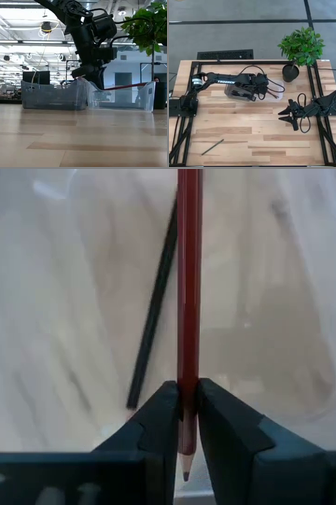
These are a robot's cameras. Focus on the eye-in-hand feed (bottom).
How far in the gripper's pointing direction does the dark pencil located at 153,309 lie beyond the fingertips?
2.8 in
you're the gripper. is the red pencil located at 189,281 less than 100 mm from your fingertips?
Yes
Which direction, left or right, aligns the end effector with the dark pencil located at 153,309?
Left
